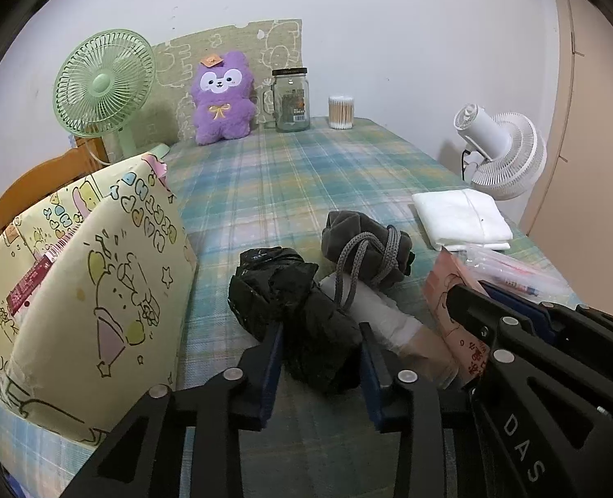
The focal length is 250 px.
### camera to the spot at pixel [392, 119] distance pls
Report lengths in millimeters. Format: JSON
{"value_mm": 624}

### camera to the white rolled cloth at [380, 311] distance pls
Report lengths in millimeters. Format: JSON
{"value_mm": 134}

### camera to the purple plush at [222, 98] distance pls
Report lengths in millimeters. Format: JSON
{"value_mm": 438}

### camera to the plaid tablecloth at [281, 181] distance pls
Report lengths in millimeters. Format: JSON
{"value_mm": 302}

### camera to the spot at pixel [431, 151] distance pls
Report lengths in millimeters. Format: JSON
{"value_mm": 701}

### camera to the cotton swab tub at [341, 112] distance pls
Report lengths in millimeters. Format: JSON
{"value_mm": 485}

